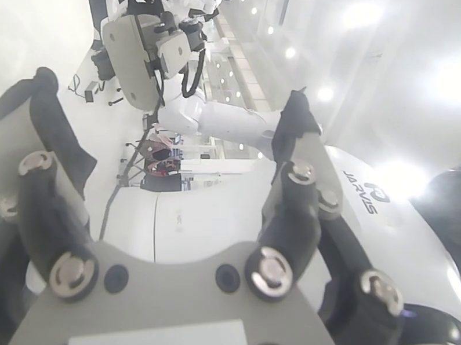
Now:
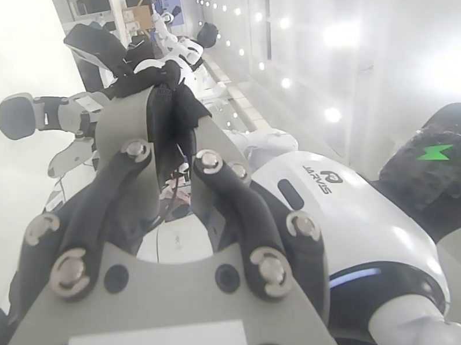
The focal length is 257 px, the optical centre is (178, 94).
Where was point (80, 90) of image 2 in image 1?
[87, 17]
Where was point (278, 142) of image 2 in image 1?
hidden
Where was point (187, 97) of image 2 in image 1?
moved
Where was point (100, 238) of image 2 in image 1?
on the gripper
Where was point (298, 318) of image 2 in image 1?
on the gripper
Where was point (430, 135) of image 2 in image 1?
out of view
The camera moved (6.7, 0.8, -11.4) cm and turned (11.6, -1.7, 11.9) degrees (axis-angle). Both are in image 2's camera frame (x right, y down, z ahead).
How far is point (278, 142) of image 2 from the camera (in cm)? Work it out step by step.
Same point in image 1: hidden, so can't triangulate
Depth by eye ≈ 68.8 cm
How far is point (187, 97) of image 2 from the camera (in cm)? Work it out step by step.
Same point in image 1: it moved, so can't triangulate
Depth by eye ≈ 12.8 cm
